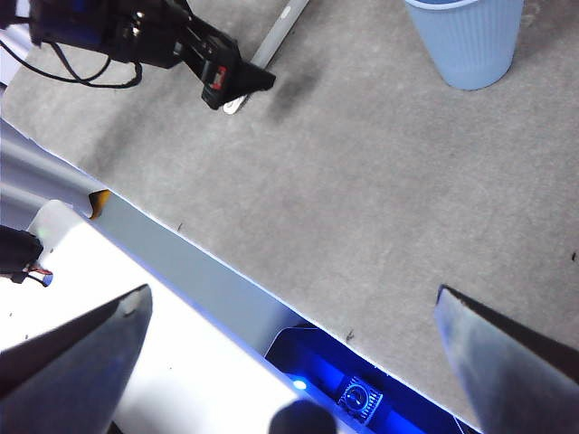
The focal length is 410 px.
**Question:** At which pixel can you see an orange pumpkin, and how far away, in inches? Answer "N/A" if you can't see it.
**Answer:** N/A

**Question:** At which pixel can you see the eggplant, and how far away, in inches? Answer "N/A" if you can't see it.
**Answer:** N/A

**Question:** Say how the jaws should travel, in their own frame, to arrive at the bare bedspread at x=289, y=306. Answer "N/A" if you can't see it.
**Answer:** N/A

**Question:** how far do the fingers have to go forward to get to the cup
Answer "N/A" if you can't see it.
**Answer:** ~7 inches

